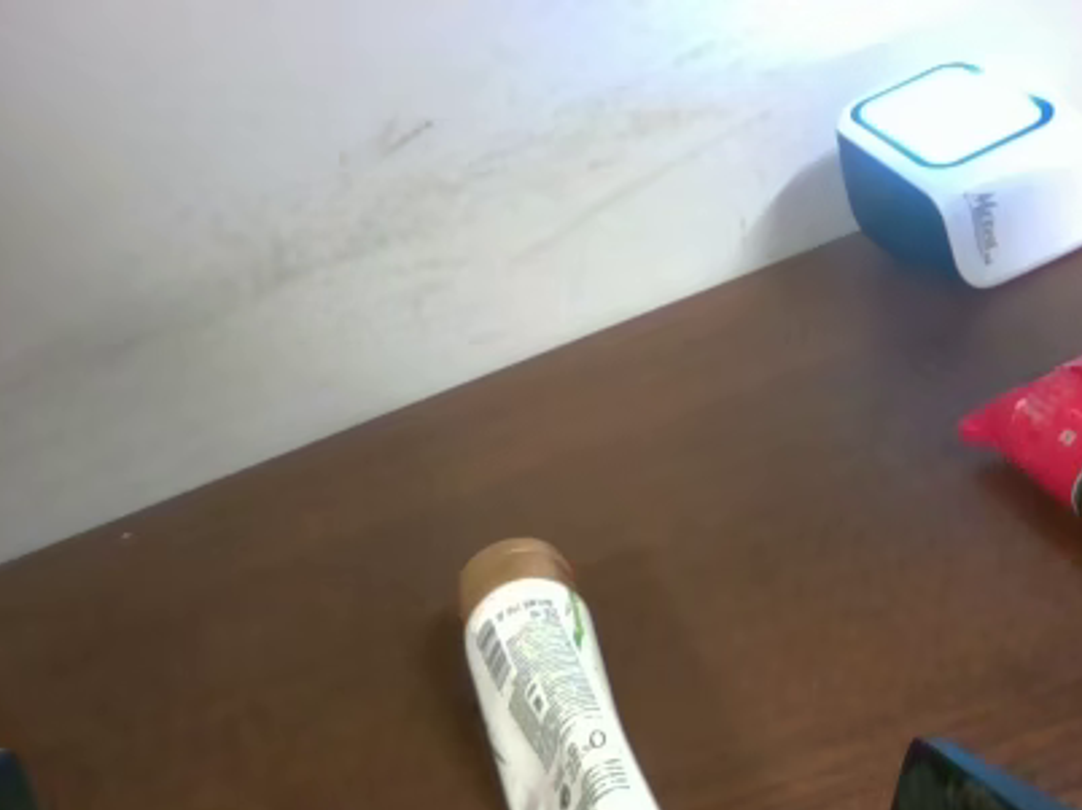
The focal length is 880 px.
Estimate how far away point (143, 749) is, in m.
0.42
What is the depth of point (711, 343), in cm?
53.1
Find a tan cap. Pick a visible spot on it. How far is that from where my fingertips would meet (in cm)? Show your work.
Where the fingertips would meet: pixel (464, 796), depth: about 9.5 cm
Tan cap: pixel (512, 561), depth: about 33.3 cm
Forward = object depth - fingertip depth = 33.3 - 9.5 = 23.8 cm
Right of the fingertips: about 1.6 cm
Down from the fingertips: about -0.6 cm
Straight-line distance = sqrt(forward^2 + right^2 + down^2) = sqrt(23.8^2 + 1.6^2 + (-0.6)^2) = 23.9 cm
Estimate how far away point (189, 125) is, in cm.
54.2
